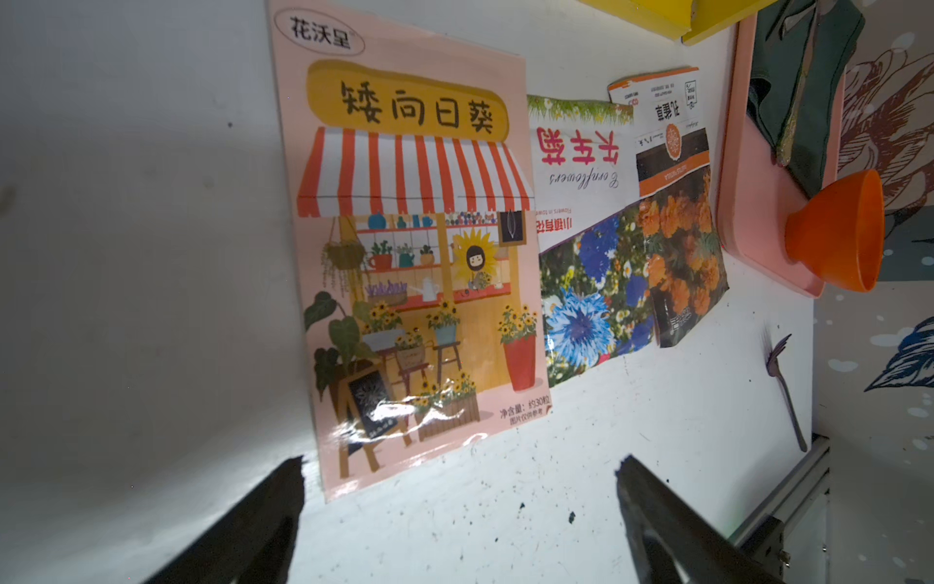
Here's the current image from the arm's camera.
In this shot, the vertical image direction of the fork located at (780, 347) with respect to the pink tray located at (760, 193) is down.
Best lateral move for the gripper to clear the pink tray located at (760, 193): left.
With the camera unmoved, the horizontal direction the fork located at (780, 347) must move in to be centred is left.
